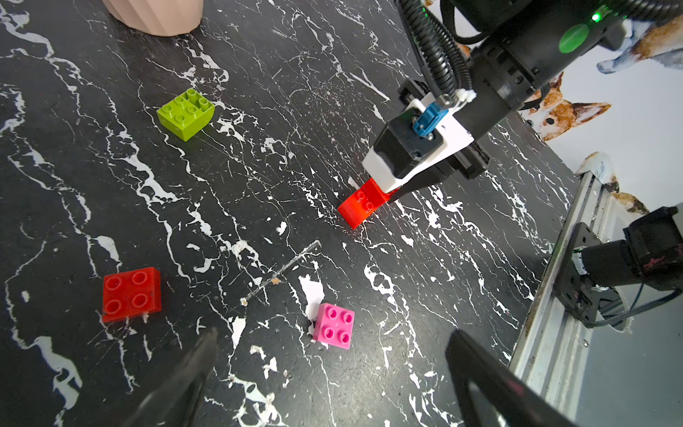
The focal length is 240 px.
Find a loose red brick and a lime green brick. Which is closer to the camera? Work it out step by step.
Loose red brick: pixel (131, 293), depth ~ 18.4 cm
Lime green brick: pixel (184, 113), depth ~ 25.4 cm
Comparison: 18.4 < 25.4
Closer: loose red brick
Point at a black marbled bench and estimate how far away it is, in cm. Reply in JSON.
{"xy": [407, 296], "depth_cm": 28.4}
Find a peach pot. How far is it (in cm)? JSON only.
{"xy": [155, 19], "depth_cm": 27.8}
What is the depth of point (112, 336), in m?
0.185
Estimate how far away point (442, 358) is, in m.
0.270
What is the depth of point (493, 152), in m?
0.466
